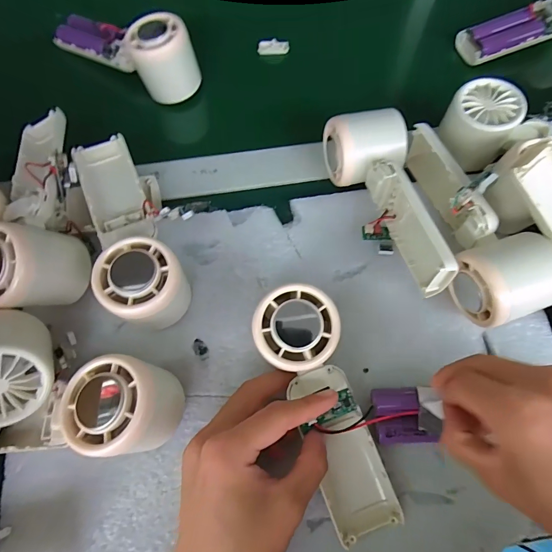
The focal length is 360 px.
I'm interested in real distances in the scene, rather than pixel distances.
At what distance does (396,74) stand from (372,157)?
0.526 metres

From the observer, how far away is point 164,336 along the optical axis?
0.272 metres

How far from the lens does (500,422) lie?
0.537 feet

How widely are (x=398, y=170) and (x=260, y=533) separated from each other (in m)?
0.248

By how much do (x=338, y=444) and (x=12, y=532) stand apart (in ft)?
0.735

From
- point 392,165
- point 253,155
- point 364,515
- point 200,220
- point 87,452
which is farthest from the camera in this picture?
point 253,155

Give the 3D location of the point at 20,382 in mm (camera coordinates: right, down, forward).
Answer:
(-151, 63, 212)

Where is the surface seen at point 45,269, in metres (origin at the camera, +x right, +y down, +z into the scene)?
(-0.154, -0.004, 0.239)

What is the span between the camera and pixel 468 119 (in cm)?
28.7

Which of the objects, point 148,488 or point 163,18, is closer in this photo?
point 148,488

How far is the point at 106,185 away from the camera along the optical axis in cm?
30.2

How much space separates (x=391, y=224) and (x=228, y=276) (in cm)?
13.9

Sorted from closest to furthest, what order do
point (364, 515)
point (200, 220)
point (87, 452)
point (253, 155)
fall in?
point (87, 452), point (364, 515), point (200, 220), point (253, 155)

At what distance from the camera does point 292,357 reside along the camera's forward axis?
224 millimetres

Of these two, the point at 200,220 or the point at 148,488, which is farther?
the point at 200,220

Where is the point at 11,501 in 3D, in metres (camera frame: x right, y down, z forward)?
(-0.178, 0.152, 0.240)

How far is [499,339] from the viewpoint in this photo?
0.893 feet

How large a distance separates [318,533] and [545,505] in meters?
0.137

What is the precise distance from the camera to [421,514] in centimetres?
23.3

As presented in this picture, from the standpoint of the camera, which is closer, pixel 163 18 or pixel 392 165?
pixel 392 165

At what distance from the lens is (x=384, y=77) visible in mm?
693

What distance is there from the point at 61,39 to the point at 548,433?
51.3 centimetres

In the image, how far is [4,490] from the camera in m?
0.240
